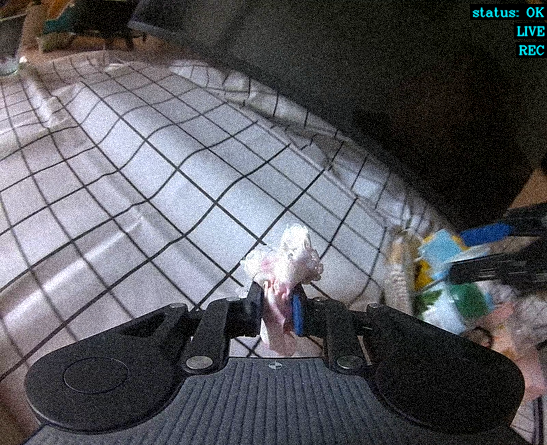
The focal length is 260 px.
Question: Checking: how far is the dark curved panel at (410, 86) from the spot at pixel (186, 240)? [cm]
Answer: 30.7

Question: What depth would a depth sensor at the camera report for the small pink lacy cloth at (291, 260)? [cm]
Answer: 12.4

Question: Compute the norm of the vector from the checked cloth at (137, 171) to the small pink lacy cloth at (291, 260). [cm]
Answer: 16.3

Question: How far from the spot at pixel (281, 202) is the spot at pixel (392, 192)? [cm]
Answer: 23.8

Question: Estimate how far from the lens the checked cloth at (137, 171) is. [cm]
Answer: 19.8

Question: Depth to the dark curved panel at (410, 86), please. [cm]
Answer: 24.8

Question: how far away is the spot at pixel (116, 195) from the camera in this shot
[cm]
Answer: 17.8

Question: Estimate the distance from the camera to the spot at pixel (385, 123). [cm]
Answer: 28.8

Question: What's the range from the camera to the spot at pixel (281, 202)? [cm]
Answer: 22.2

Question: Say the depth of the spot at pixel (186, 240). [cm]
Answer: 18.6

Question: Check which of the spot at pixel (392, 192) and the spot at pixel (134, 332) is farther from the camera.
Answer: spot at pixel (392, 192)

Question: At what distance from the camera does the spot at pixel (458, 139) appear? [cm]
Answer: 25.1

